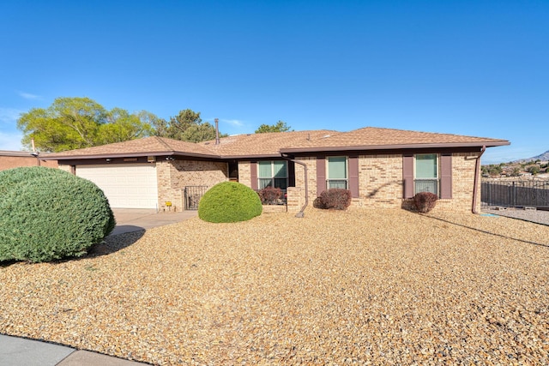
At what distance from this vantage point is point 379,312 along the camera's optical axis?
11.5ft

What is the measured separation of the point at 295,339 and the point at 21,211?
4.64m

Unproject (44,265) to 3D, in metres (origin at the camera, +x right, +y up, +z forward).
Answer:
(-3.93, -1.40, 4.86)

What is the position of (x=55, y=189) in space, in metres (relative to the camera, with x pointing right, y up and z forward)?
(-3.70, -0.12, 4.81)

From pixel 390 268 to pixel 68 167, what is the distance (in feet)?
50.3

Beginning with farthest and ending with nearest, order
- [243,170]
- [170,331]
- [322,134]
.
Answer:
1. [322,134]
2. [243,170]
3. [170,331]

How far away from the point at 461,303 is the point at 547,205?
1373 centimetres

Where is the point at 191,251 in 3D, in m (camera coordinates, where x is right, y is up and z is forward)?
(-1.78, -1.47, 6.12)

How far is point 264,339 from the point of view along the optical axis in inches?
120

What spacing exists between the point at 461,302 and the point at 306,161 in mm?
8955

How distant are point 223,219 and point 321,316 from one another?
6205mm

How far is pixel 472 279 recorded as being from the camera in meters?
4.46

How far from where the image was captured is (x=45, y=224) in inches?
179

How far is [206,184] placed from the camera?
15.0m

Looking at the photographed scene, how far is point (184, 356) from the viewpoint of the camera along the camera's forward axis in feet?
9.11

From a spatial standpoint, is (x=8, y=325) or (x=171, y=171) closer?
(x=8, y=325)

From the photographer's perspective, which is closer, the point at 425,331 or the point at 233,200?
the point at 425,331

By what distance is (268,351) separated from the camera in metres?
2.87

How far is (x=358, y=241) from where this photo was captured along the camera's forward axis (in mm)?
6910

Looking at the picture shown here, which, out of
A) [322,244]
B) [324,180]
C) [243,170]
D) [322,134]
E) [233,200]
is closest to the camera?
[322,244]

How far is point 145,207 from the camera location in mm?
13062

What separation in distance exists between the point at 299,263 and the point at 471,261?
3.27 metres

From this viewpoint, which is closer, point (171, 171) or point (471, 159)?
point (471, 159)
